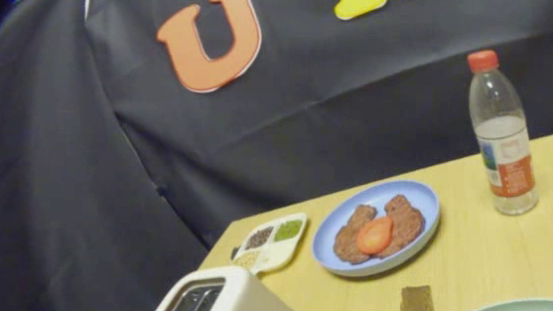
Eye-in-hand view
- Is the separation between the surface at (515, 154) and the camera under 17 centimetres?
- No.
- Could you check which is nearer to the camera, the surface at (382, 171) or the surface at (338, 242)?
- The surface at (338, 242).
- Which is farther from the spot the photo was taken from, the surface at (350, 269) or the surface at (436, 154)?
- The surface at (436, 154).
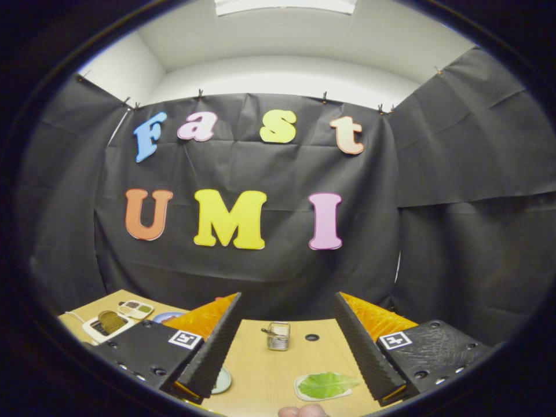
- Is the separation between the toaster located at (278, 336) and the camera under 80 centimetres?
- Yes.
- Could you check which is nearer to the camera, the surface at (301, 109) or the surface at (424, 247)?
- The surface at (424, 247).
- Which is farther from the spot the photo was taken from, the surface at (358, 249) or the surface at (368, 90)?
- The surface at (368, 90).
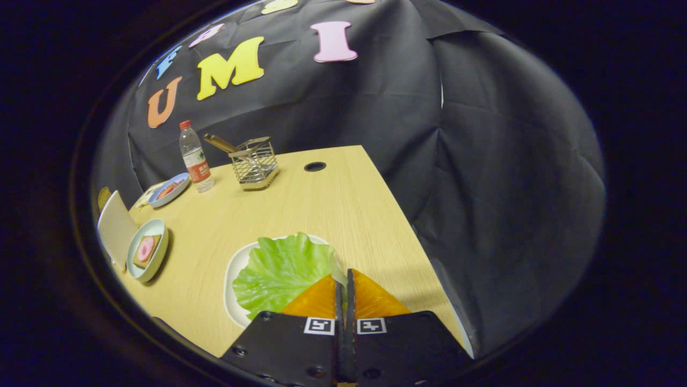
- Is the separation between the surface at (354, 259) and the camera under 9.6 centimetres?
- No.
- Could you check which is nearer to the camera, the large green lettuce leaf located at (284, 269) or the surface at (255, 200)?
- The large green lettuce leaf located at (284, 269).
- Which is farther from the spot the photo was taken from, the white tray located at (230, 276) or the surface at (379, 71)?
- The surface at (379, 71).
